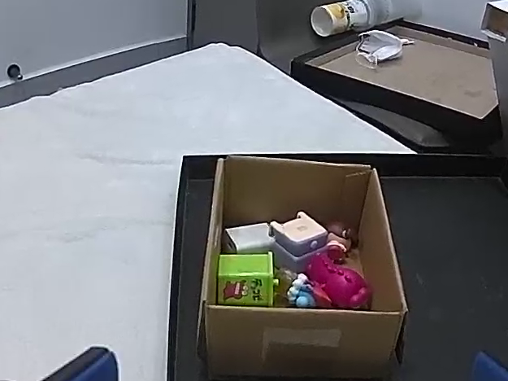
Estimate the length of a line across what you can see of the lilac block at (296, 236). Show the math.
True span ≈ 4.7 cm
Opposite edges: (276, 245), (322, 226)
Span in the image = √((322 − 276)² + (245 − 226)²) = 50 px
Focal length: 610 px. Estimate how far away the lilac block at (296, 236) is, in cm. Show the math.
Depth = focal length × true span ÷ span in the image = 610 × 4.7 ÷ 50 = 57.3 cm
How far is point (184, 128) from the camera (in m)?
0.807
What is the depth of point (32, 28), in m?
1.635
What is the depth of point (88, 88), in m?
0.873
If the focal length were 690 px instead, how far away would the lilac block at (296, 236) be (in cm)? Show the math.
Depth = focal length × true span ÷ span in the image = 690 × 4.7 ÷ 50 = 64.9 cm
